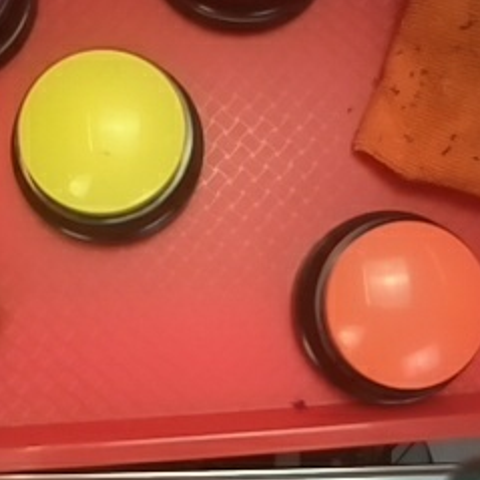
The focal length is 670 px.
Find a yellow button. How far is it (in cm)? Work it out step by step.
Position in the image: (105, 125)
Edges: (17, 134), (191, 134)
Apparent span = 191 − 17 = 174 px
Physical span ≈ 7.2 cm
Depth = focal length × physical span / apparent span = 670 × 7.2 / 174 = 27.7 cm
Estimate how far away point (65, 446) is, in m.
0.287
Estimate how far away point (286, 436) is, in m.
0.290
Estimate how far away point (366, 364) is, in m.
0.279
